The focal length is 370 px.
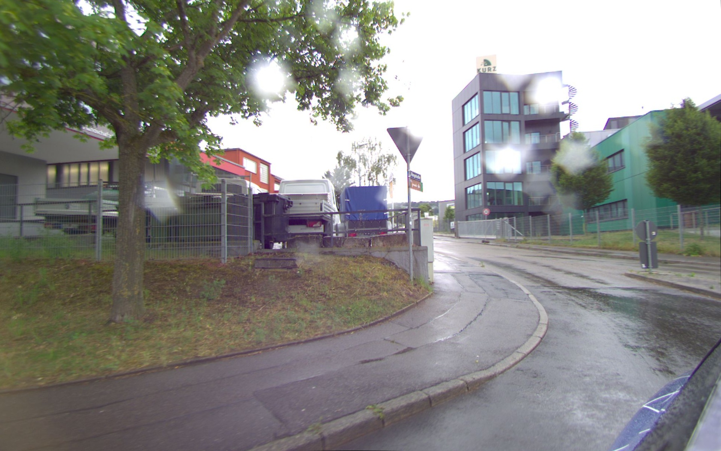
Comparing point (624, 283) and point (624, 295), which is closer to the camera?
point (624, 295)

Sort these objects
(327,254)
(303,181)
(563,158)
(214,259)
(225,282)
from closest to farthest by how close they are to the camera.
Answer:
(225,282) → (214,259) → (327,254) → (303,181) → (563,158)

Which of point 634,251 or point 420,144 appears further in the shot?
point 634,251

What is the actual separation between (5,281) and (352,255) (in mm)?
6077

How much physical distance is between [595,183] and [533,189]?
2533 centimetres

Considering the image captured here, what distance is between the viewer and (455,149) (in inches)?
2329

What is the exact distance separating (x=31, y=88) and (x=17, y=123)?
4.59 meters

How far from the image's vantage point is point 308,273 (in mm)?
6708

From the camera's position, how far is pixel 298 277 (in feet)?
21.6

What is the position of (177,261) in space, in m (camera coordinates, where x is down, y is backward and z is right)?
(0.72, -7.04, -3.36)

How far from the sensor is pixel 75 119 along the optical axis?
21.7 feet

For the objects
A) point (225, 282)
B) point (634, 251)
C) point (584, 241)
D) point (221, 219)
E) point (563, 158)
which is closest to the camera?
point (225, 282)

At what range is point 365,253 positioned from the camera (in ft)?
25.0

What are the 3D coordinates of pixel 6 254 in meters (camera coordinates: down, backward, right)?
(0.63, -7.29, -6.84)

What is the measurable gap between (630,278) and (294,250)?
8.75 m

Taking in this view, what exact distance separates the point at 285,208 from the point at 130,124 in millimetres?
3965

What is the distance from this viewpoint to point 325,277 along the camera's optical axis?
6595mm

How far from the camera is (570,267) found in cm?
1252

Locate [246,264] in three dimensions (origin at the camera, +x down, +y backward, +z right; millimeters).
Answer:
(776, -6944, -2024)

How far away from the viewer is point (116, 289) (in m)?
5.04

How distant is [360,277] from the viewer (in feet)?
21.8

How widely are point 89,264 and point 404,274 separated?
5928 mm
